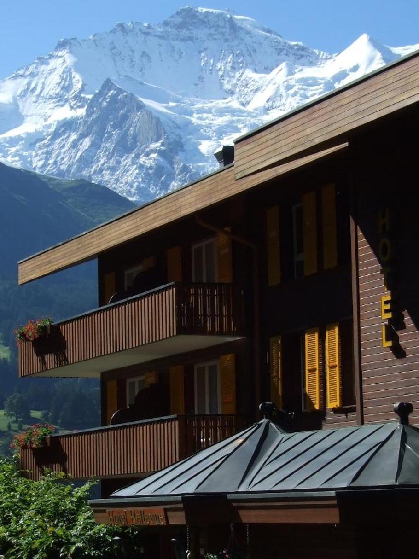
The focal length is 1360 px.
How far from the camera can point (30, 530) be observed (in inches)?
884

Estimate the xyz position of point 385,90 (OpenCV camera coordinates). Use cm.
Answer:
(241, -257, 1866)

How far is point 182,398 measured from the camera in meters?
29.2

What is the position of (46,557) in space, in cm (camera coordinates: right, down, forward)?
(-259, 442, 2165)

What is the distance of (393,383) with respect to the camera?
65.7ft

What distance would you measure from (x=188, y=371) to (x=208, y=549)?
381 inches

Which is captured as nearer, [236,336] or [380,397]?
[380,397]

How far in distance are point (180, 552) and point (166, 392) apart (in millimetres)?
11021

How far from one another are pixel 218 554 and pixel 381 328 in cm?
437

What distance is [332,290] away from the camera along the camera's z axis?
23657 mm

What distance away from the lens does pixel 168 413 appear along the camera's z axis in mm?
30331

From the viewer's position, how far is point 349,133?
1974cm

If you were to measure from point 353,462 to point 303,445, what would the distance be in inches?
80.4

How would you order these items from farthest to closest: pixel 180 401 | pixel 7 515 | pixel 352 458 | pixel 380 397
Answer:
pixel 180 401 > pixel 7 515 > pixel 380 397 > pixel 352 458

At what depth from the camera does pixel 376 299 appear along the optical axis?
20.5 metres

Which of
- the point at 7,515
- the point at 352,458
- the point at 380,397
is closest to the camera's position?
the point at 352,458

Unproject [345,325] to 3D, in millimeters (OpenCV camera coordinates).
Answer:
(2314, 781, 23210)

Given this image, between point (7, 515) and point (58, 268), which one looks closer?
point (7, 515)

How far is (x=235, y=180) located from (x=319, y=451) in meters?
8.04

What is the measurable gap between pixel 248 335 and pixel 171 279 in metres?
3.80

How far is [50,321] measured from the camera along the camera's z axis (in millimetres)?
33521

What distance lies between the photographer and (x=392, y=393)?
20.0 meters
